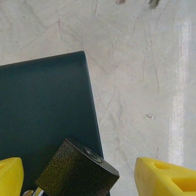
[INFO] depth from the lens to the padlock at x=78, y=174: 8.3 cm.
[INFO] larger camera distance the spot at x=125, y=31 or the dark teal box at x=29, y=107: The spot at x=125, y=31.
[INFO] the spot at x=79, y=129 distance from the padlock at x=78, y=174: 2.3 cm.
